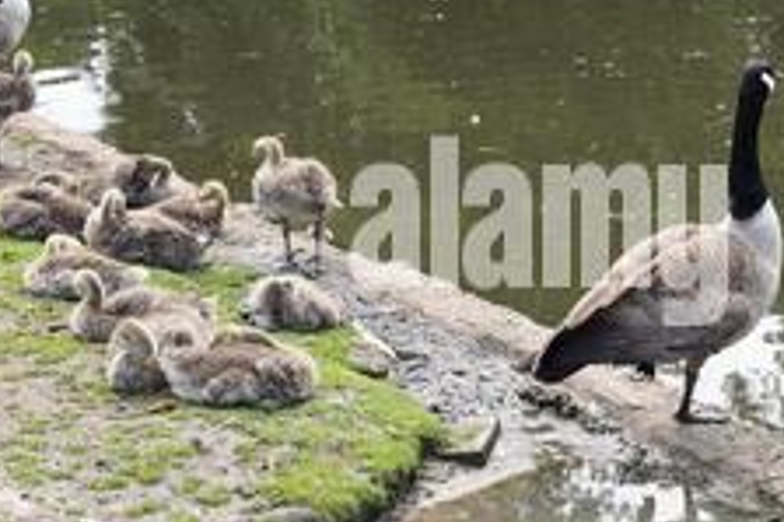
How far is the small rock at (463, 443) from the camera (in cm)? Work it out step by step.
Opposite edges: (437, 441), (498, 441)
Physical size ≈ 33.9 cm
Size in the image = 498 - 437 = 61 px
Focal length ≈ 1870 px
Distance from the camera = focal length · physical size / size in the image = 1870 · 33.9 / 61 = 1039.2 cm
